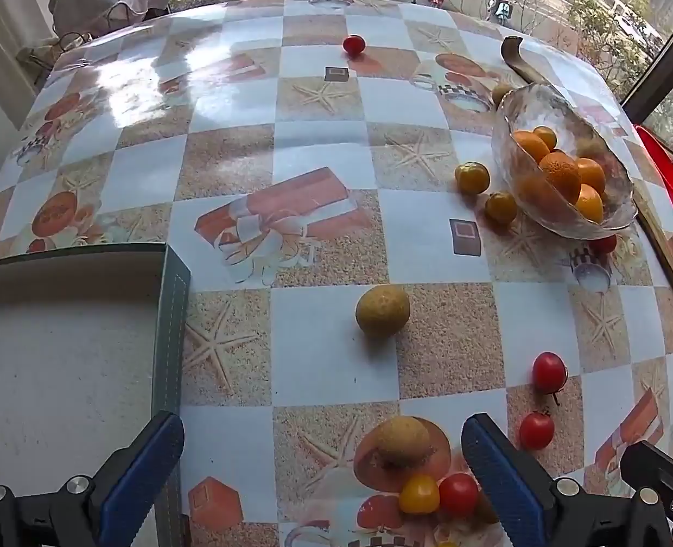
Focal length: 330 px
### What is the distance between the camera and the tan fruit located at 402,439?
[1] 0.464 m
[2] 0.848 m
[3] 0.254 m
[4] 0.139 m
4

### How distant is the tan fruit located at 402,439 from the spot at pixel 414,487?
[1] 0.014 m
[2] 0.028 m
2

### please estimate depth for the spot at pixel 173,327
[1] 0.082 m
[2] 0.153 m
2

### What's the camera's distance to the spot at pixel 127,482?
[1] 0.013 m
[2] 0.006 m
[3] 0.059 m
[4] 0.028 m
3

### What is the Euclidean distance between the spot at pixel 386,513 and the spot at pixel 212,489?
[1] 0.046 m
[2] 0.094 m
2

